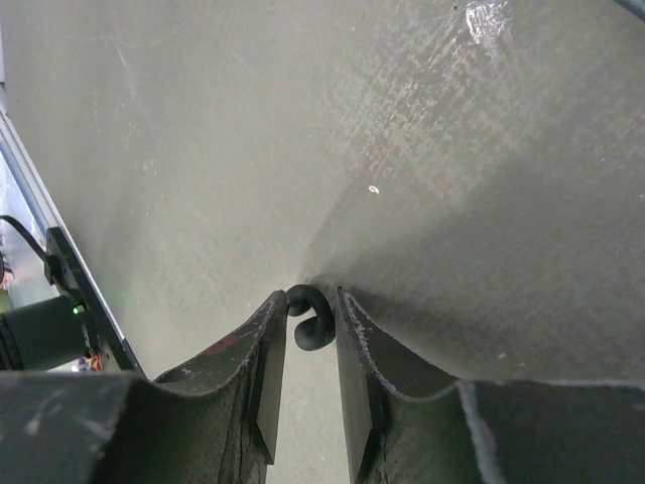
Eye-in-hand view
- lens-to-surface at (453, 236) distance: 11.5 centimetres
- sensor-to-surface at (344, 226) distance: 14.2 centimetres
- distance the surface at (344, 226) to the surface at (453, 236): 4.1 centimetres
- measured depth of the surface at (436, 17): 10.2 centimetres
- camera-to-surface at (524, 364) distance: 10.9 centimetres
- farther object (the surface at (196, 461) | the surface at (303, 151)): the surface at (303, 151)
